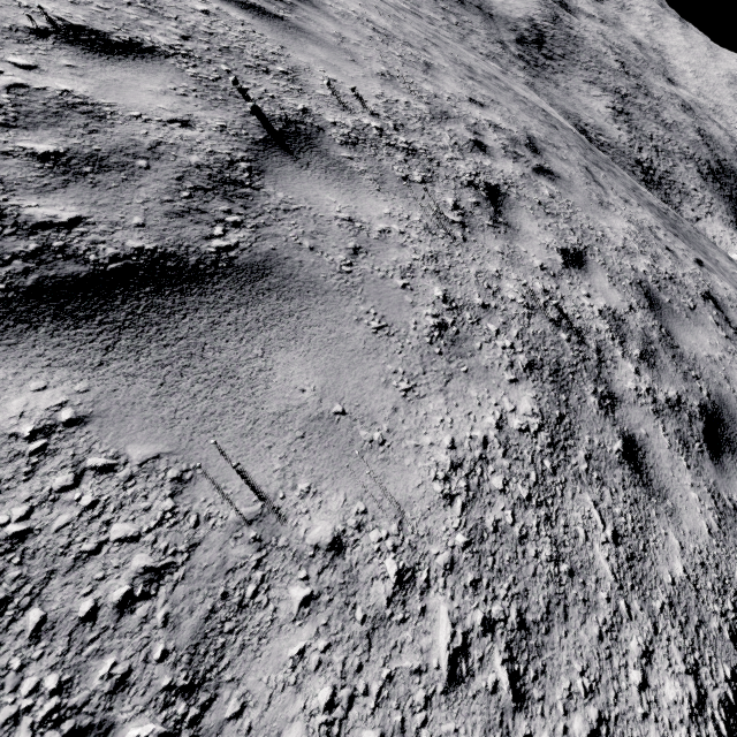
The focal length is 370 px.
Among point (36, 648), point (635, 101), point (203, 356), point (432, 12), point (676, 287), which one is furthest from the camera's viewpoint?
point (635, 101)

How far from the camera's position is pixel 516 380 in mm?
2191

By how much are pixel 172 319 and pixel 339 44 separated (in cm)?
482

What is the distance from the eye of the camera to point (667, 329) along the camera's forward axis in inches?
150

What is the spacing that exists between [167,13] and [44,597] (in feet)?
12.6

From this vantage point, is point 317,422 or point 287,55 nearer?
point 317,422

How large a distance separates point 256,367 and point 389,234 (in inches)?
57.7

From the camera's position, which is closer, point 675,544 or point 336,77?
point 675,544

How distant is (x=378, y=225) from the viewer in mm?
2471

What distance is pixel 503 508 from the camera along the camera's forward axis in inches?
64.0

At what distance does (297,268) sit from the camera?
1.89 metres

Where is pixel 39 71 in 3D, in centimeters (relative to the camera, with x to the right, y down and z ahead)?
(-165, -149, 185)

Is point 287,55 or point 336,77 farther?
point 336,77

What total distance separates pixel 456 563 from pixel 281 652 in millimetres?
681

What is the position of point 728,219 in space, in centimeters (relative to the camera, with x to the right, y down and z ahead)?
(5557, -2303, 5691)

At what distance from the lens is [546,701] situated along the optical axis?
1.25 metres

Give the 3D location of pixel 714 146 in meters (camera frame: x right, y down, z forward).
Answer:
(72.48, -46.43, 77.19)

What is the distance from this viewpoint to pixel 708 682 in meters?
1.58

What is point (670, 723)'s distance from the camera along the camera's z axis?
55.1 inches

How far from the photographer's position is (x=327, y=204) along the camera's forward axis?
7.67 feet

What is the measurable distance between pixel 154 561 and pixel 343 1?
8355 millimetres

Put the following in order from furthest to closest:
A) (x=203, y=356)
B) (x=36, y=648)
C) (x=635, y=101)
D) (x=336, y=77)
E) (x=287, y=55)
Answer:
(x=635, y=101) > (x=336, y=77) > (x=287, y=55) > (x=203, y=356) > (x=36, y=648)

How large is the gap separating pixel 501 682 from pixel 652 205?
15.3m
